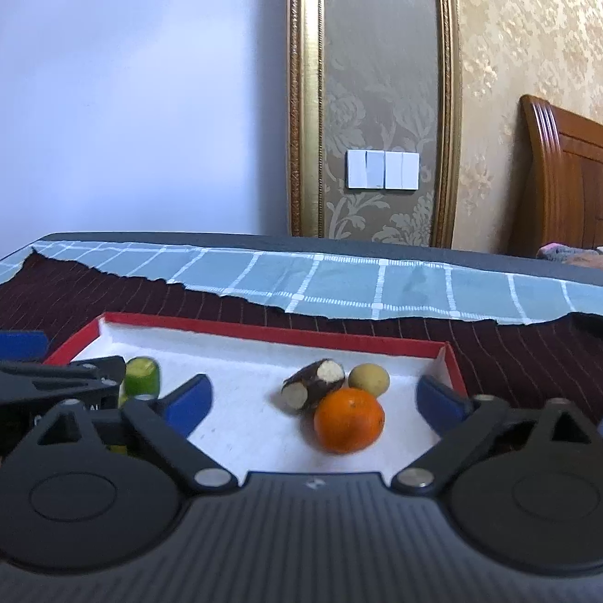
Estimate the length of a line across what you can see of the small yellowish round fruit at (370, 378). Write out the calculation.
True span ~ 2.9 cm
Edges: (351, 370), (389, 386)
Span in pixels = sqrt((389 - 351)**2 + (386 - 370)**2) = 41 px
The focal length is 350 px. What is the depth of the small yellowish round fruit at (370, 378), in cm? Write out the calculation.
Depth = focal length * true span / span in pixels = 350 * 2.9 / 41 = 24.8 cm
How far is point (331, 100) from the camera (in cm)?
68.3
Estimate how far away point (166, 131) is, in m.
0.77
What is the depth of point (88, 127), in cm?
72.7
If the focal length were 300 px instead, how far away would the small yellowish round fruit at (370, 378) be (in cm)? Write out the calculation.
Depth = focal length * true span / span in pixels = 300 * 2.9 / 41 = 21.2 cm
